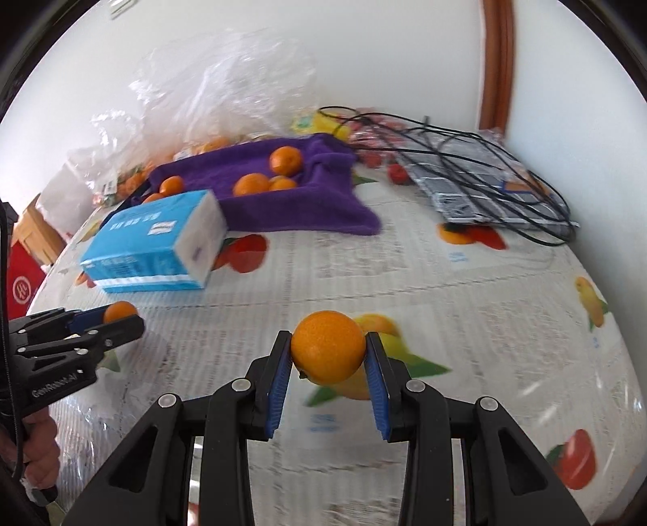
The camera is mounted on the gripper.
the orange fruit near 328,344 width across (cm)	3.2
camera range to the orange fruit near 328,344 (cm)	9.9
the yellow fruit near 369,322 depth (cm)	16.9
